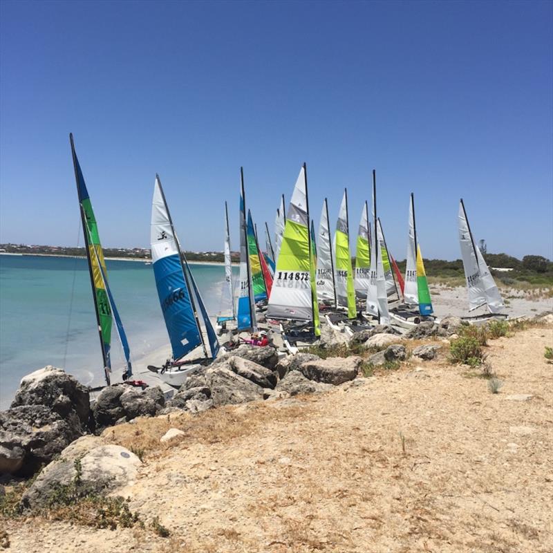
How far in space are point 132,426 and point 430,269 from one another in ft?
206

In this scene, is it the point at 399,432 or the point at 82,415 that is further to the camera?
the point at 82,415

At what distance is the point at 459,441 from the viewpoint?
5.01 m

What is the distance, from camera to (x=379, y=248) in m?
17.9

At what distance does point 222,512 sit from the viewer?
3756mm

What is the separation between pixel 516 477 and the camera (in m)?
4.20

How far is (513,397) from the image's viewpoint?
6305 millimetres

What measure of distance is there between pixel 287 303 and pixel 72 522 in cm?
1231

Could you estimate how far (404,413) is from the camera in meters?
5.96

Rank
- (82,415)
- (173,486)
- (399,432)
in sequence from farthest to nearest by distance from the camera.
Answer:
(82,415) > (399,432) > (173,486)

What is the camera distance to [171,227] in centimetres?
1370

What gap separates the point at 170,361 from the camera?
1291 cm

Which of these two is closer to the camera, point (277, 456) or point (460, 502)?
point (460, 502)

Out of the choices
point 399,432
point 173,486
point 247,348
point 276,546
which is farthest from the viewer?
point 247,348

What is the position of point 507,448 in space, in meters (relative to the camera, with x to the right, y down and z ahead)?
(2.77, 2.06, 4.78)

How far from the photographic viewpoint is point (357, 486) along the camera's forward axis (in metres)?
4.11

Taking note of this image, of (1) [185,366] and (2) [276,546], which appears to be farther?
(1) [185,366]

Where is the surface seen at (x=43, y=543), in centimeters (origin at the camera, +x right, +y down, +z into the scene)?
(-205, 235, 351)

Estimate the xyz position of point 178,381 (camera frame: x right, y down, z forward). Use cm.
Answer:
(-289, 311, 1180)

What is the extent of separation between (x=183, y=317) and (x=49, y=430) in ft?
22.9

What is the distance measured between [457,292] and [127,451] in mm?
36585

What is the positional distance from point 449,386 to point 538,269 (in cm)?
5448

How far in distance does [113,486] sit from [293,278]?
11.9 meters
